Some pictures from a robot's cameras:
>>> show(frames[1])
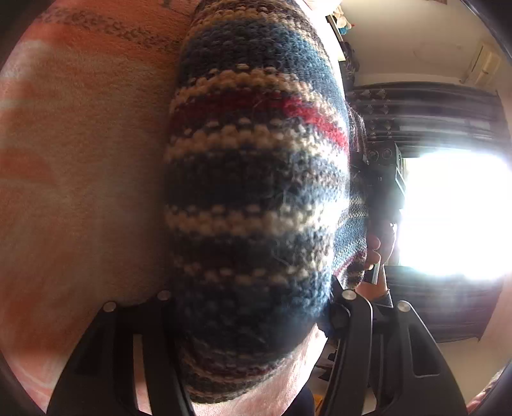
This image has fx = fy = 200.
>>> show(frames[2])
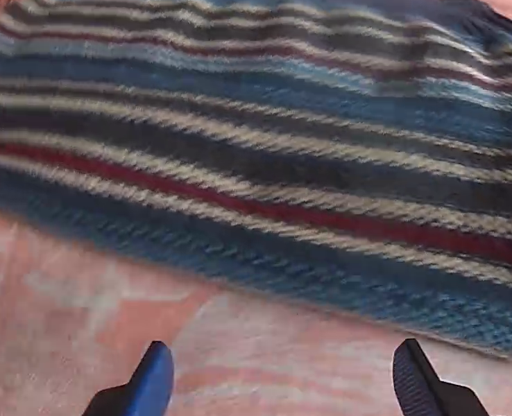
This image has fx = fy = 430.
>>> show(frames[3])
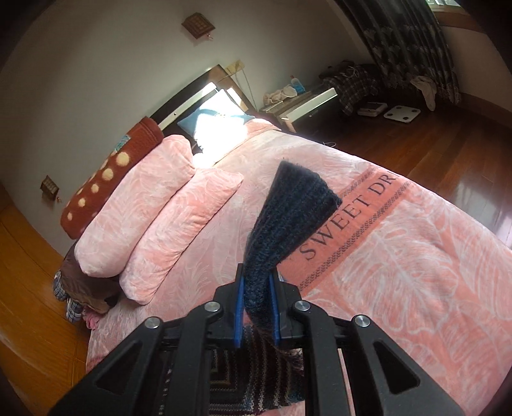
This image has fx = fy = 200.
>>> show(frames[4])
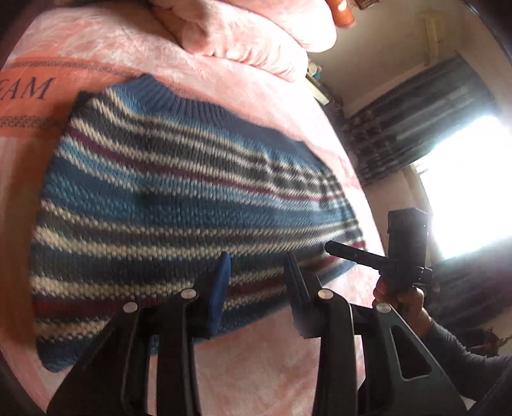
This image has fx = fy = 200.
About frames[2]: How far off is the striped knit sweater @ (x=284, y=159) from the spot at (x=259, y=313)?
7 cm
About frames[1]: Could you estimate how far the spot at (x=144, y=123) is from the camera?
7 cm
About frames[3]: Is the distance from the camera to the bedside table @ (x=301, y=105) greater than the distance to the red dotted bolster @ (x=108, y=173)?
Yes
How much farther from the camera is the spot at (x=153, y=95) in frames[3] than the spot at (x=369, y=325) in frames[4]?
116 cm
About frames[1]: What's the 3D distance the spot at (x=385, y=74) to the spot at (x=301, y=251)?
281 cm
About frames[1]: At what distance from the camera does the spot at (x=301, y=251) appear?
7 cm
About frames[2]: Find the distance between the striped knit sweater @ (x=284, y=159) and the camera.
21 cm
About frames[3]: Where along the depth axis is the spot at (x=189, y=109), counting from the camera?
131 cm
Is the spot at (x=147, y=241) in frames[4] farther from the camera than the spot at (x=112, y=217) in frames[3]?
No
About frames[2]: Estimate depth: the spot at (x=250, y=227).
19 cm
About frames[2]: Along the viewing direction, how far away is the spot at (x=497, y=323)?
15 cm
